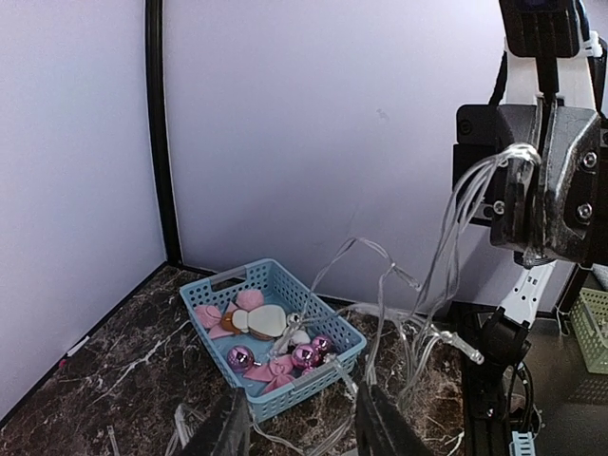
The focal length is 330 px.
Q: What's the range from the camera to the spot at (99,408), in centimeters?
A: Its depth is about 40.7 cm.
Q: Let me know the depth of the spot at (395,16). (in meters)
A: The spot at (395,16) sits about 0.476 m away.
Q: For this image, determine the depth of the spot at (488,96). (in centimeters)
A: The spot at (488,96) sits about 48.7 cm away.
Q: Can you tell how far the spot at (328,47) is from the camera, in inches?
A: It's roughly 21.2 in from the lens.
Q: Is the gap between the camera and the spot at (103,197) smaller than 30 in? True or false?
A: true
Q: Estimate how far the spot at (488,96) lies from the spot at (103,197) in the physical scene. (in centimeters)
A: About 77.8 cm, straight-line.
